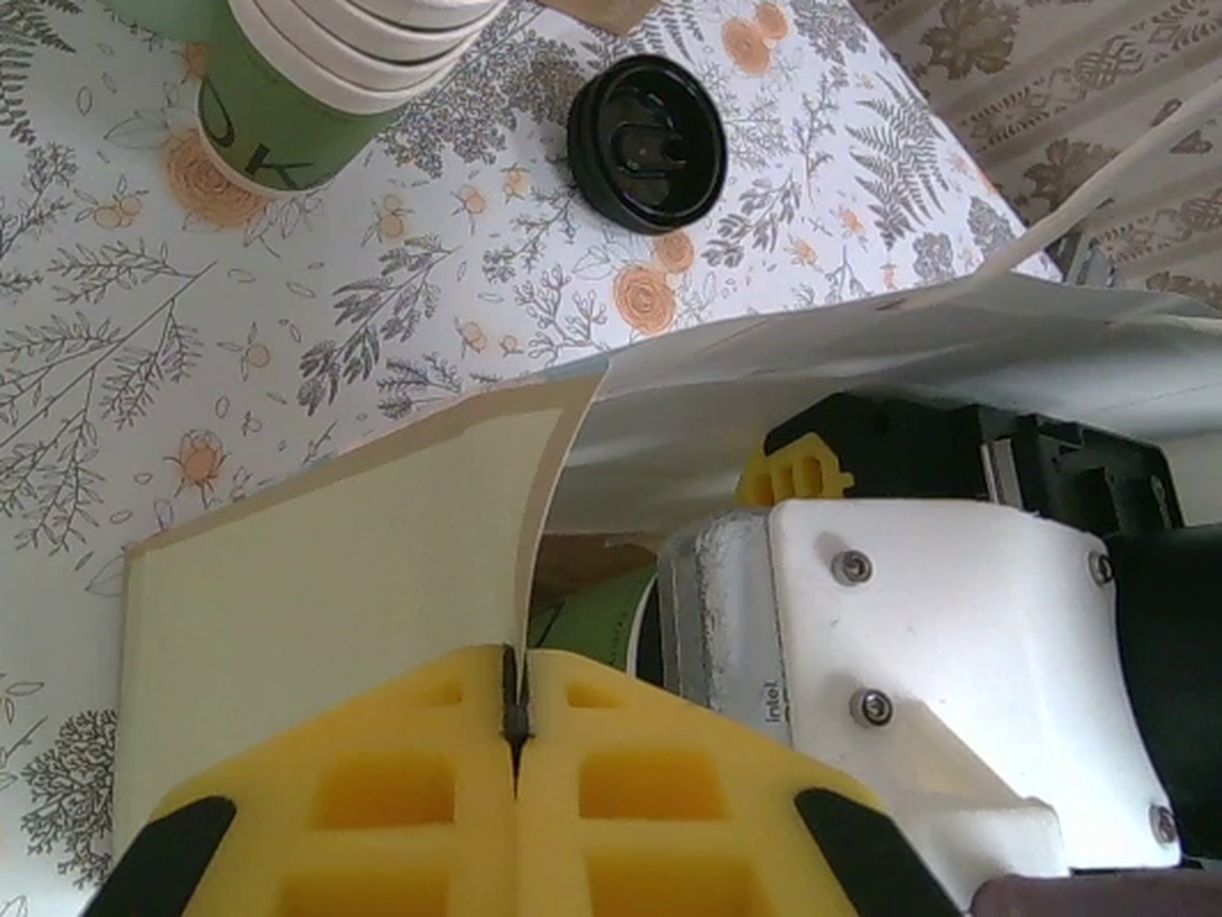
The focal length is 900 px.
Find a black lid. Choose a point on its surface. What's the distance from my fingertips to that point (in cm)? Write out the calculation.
Where the fingertips would meet: at (514, 694), depth ≈ 9.4 cm
Black lid: at (644, 134), depth ≈ 47.2 cm
Forward = object depth - fingertip depth = 47.2 - 9.4 = 37.8 cm
Right of the fingertips ≈ 7.6 cm
Down from the fingertips ≈ -15.7 cm
Straight-line distance = sqrt(forward^2 + right^2 + down^2) = sqrt(37.8^2 + 7.6^2 + (-15.7)^2) = 41.6 cm
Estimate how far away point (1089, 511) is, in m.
0.180
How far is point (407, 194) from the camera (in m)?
0.416
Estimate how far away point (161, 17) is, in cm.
36.6
